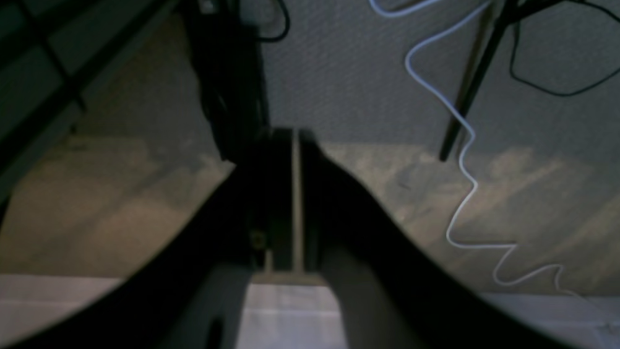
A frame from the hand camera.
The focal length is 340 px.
the point at <259, 35> depth value: 500 millimeters
the point at <493, 85> distance from the point at <259, 35>: 389 millimeters
depth of the point at <470, 67>: 555 millimeters
the point at <106, 203> distance from viewpoint: 720 millimeters
the point at <46, 297> depth from viewpoint: 861 millimeters
the point at <451, 132> observed depth: 641 millimeters
estimated 3D distance, the point at <46, 297> to the point at <451, 132>: 1072 millimeters
